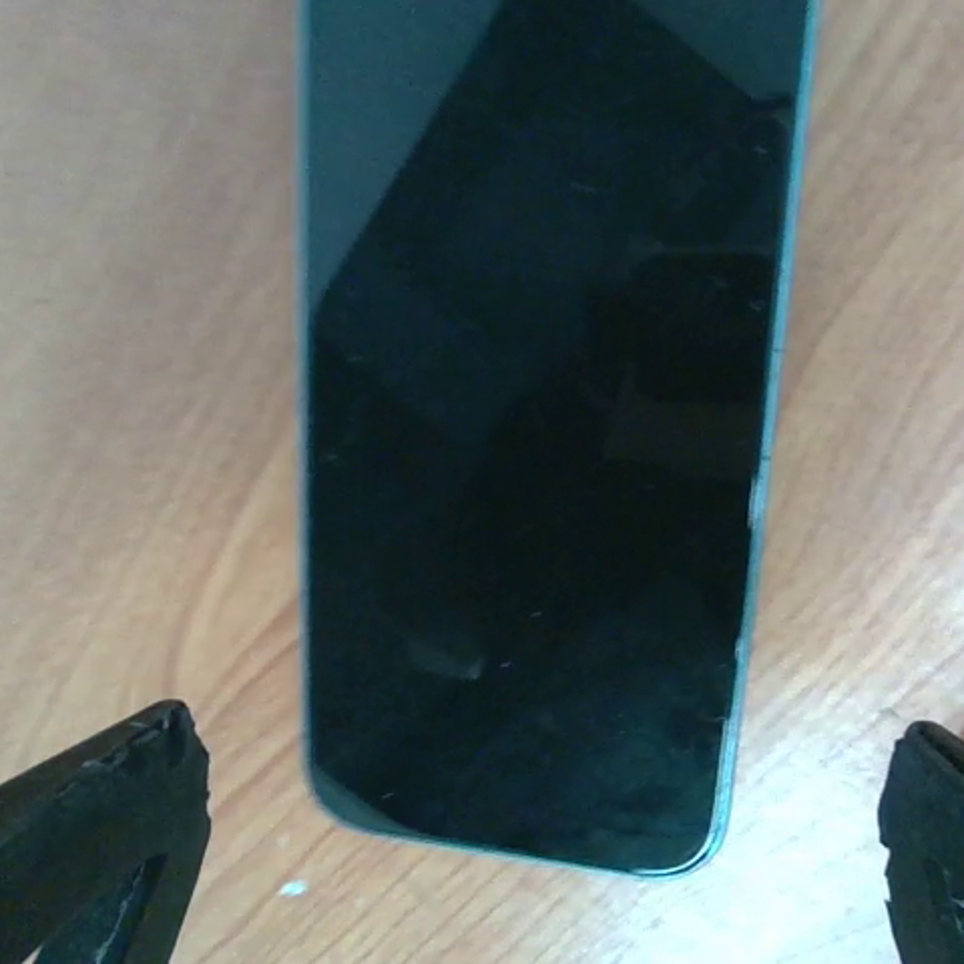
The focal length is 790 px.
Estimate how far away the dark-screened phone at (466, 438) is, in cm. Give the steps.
Real size: about 7.0 cm
Edges: (302, 438), (772, 438)
Apparent size = 772 - 302 = 470 px
Distance = focal length * real size / apparent size = 790 * 7.0 / 470 = 11.8 cm
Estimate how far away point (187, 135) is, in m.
0.13
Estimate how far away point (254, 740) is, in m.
0.14
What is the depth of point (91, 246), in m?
0.13
